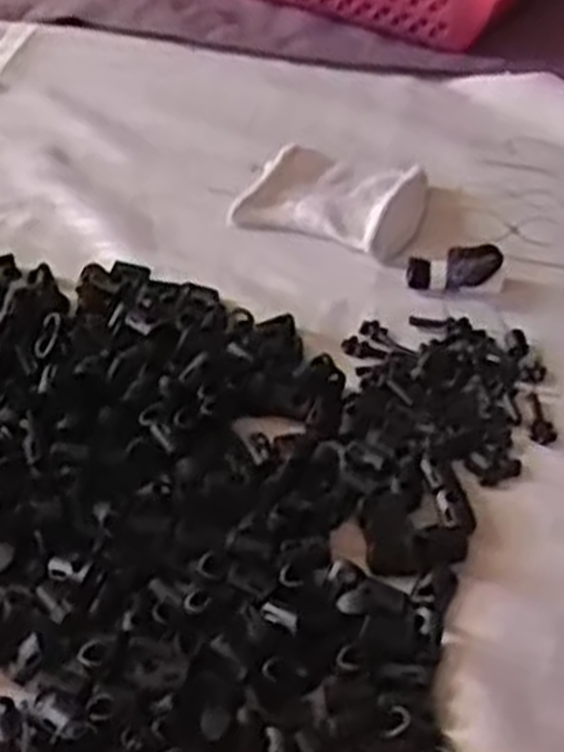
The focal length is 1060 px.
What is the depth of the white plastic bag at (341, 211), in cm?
55.8
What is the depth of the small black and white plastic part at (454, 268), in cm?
51.4
